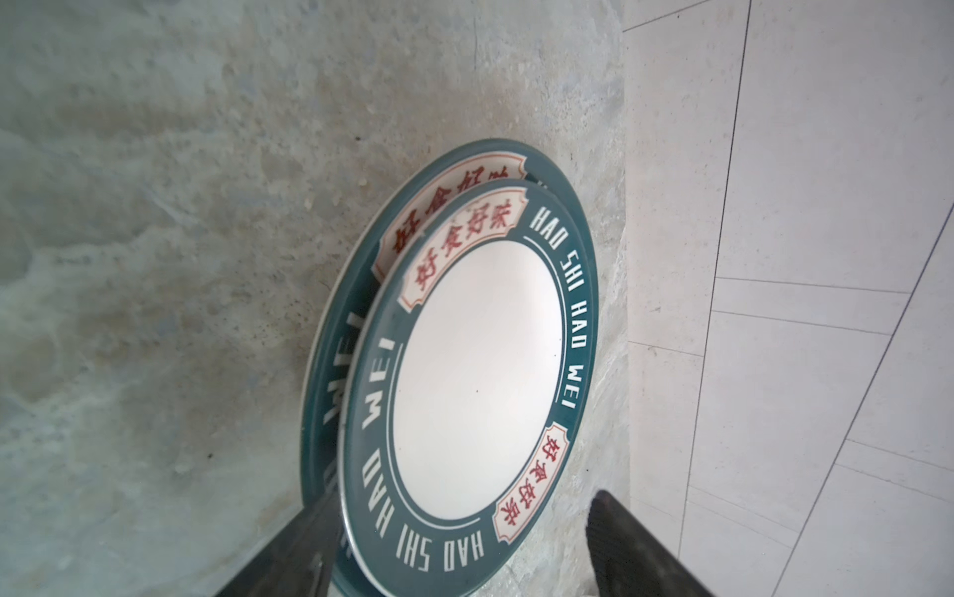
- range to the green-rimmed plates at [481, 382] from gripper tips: 7 cm
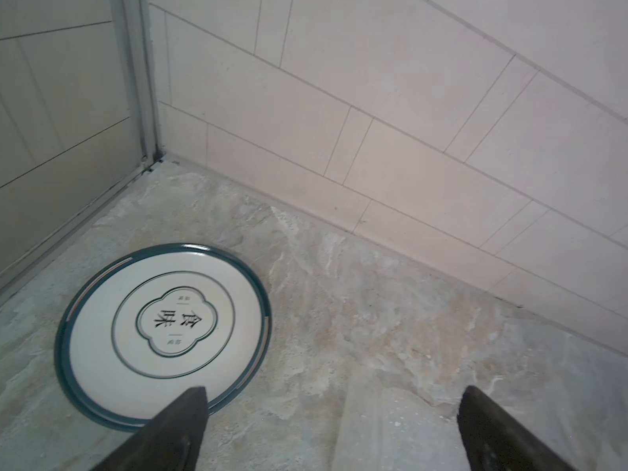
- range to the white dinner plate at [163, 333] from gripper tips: 26 cm
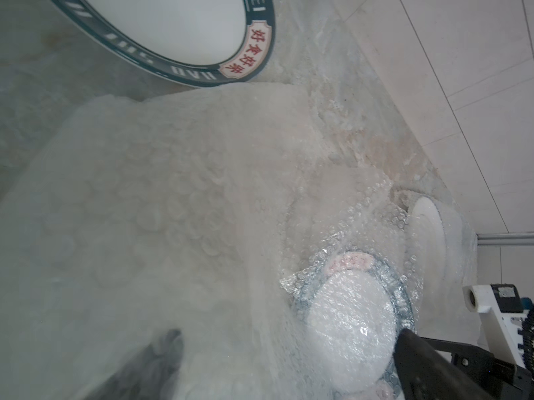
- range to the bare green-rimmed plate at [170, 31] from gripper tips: 23 cm
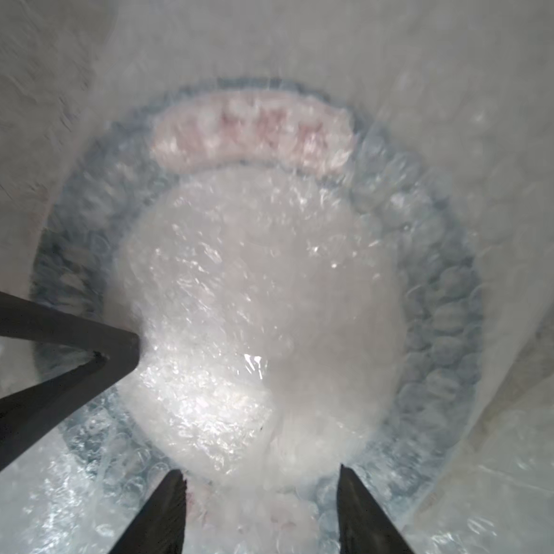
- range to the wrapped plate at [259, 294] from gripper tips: 7 cm
